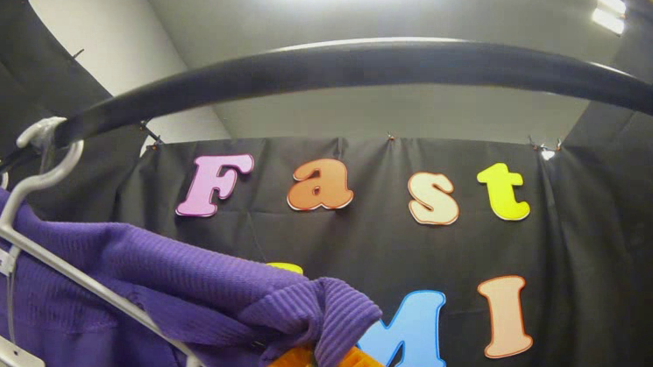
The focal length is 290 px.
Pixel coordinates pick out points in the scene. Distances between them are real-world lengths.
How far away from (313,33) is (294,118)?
1.000 metres

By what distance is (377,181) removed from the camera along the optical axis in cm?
100.9

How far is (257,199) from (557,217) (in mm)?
1125

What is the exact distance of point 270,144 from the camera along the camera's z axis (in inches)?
46.58

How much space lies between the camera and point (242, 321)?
0.377 feet

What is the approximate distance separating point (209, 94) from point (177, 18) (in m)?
2.149

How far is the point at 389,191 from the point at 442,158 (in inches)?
11.74

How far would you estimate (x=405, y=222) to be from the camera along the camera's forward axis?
89.2 centimetres

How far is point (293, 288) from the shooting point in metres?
0.123

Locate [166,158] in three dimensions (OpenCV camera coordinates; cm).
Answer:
(-74.6, -14.9, 116.2)

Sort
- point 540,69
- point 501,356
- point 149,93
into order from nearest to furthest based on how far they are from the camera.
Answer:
point 540,69 → point 149,93 → point 501,356

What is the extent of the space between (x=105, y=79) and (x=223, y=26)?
0.938 m

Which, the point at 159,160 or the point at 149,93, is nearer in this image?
the point at 149,93

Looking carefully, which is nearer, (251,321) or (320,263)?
(251,321)

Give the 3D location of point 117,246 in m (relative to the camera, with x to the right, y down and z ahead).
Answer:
(-0.111, 0.035, 0.116)

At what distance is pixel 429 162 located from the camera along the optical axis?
1.052 metres

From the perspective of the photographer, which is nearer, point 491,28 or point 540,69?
point 540,69

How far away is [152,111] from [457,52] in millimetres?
121

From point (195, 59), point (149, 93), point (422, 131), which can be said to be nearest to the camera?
point (149, 93)

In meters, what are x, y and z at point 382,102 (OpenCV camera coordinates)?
(0.472, -0.789, 2.270)

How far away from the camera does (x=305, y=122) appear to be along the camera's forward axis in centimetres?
258.7

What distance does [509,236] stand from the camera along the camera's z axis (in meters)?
0.795

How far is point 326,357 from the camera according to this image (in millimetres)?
99
